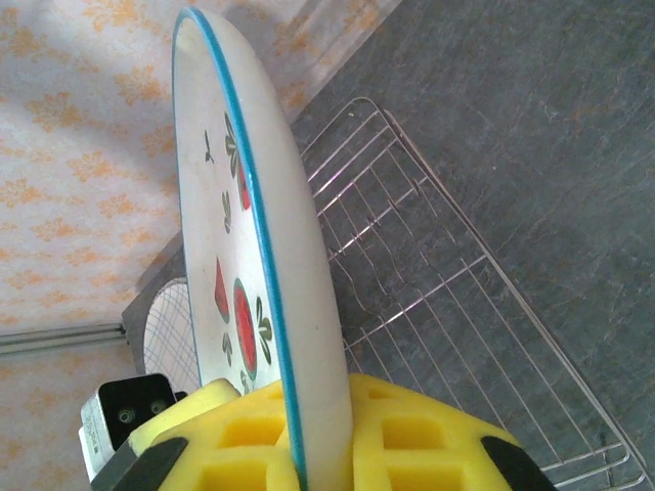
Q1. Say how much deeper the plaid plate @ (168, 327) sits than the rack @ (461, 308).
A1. 295 mm

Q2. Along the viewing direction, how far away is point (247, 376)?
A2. 165 mm

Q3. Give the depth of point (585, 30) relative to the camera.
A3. 382 mm

